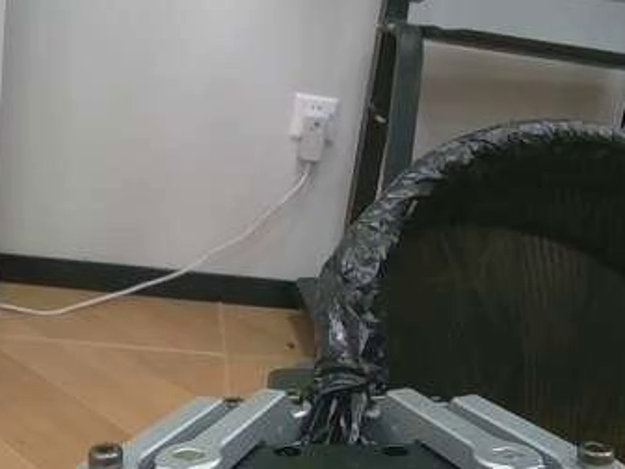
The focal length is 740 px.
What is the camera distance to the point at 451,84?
141.7cm

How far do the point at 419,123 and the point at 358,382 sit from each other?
1.296 metres

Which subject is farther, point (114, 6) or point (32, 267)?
point (32, 267)

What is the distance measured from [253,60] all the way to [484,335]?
1.151 m

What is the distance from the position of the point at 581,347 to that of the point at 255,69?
114.9 centimetres

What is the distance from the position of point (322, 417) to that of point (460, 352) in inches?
4.35

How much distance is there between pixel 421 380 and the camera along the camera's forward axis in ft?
0.852

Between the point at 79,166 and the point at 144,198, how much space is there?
13.5 centimetres

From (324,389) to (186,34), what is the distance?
1240 millimetres

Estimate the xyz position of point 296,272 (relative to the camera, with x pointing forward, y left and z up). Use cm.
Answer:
(148.5, 3.2, -7.7)

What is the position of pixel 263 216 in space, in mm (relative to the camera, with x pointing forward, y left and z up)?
(1442, 97, 35)

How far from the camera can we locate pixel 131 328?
1.297 m

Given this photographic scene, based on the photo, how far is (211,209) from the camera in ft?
4.666

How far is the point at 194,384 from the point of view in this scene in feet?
3.743

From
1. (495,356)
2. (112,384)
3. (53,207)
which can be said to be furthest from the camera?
(53,207)

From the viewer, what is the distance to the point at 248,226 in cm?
144.2

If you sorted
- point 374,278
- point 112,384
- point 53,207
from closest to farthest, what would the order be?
point 374,278 → point 112,384 → point 53,207

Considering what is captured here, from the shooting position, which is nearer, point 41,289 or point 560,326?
point 560,326

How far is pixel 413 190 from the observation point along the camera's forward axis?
0.215 metres

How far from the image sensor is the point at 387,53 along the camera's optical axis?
48.68 inches

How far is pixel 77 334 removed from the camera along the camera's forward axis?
1.238 meters

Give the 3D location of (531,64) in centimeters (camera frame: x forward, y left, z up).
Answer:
(142.3, -42.5, 33.2)

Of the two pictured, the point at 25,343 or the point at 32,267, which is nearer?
the point at 25,343
